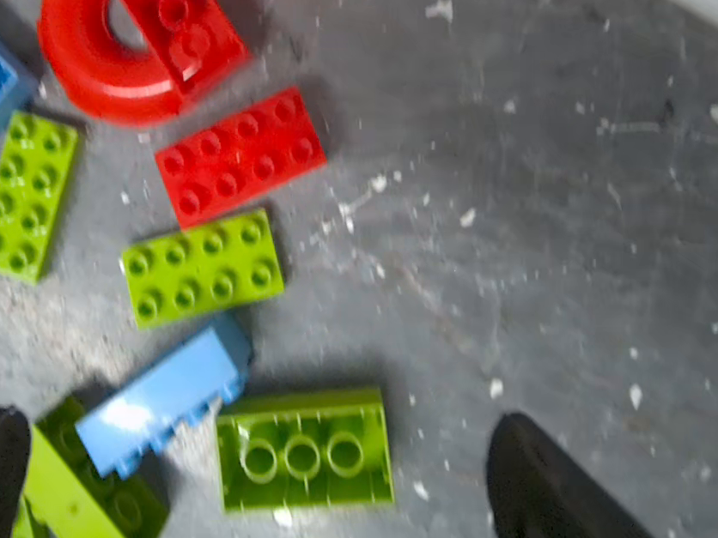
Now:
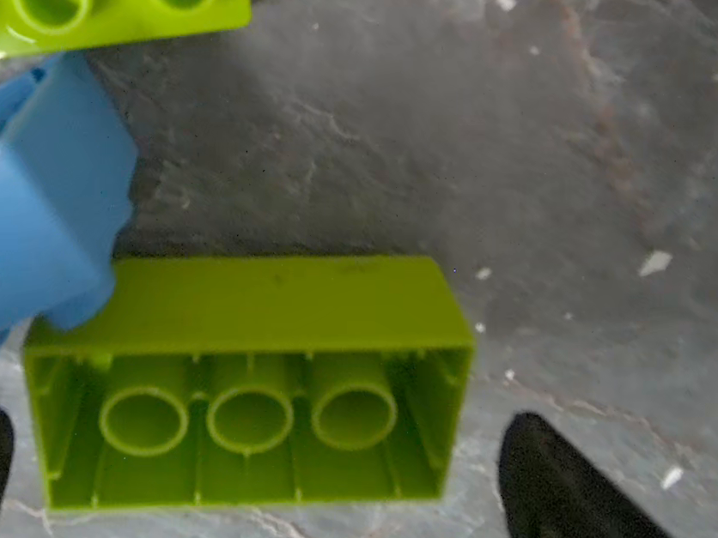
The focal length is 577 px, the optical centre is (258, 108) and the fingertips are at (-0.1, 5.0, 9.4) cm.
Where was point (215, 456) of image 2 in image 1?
[290, 480]
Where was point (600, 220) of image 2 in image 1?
[458, 366]
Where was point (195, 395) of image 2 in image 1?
[279, 446]
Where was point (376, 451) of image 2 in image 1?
[360, 475]
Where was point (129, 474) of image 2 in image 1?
[255, 492]
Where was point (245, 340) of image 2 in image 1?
[296, 411]
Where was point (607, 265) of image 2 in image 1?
[471, 391]
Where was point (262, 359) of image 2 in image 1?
[304, 423]
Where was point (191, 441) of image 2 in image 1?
[280, 472]
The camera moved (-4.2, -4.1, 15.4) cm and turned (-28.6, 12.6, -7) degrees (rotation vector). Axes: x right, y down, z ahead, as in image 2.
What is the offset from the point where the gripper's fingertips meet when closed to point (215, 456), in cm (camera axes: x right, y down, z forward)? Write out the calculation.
In image 1: (290, 480)
Lens distortion: small
Corrected for the turn = (290, 480) rotated by (28.6, -12.6, 7) degrees = (142, 147)
Disparity in y = 147 - 456 = -309 px
Pixels from centre = 147 - 108 = 39 px
Depth = (focal length * move down - pixels from centre * move ahead) / disparity = (577 * (-4.1) - 39 * 15.4) / (-309) = (-2365.7 - 600.6) / (-309) = -2966.3 / (-309) = 9.6 cm
Right of the camera: about -0.7 cm
Down from the camera: about 5.4 cm
Offset = (right, down, depth) - fingertips = (-0.7, 5.4, 9.6) - (-0.1, 5.0, 9.4) = (-0.6, 0.4, 0.2) cm
Between the fingers? yes
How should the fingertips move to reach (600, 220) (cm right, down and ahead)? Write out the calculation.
In image 1: (458, 366)
Lens distortion: small
Corrected for the turn = (458, 366) rotated by (28.6, -12.6, 7) degrees = (299, 70)
Disparity in x = 299 - 600 = -301 px
Pixels from centre = 299 - 258 = 41 px
Depth = (focal length * move right - pixels from centre * move ahead) / disparity = (577 * (-4.2) - 41 * 15.4) / (-301) = (-2423.4 - 631.4) / (-301) = -3054.8 / (-301) = 10.1 cm
Right of the camera: about 6.0 cm
Down from the camera: about 1.8 cm
Offset = (right, down, depth) - fingertips = (6.0, 1.8, 10.1) - (-0.1, 5.0, 9.4) = (6.1, -3.2, 0.7) cm
Between the fingers? no
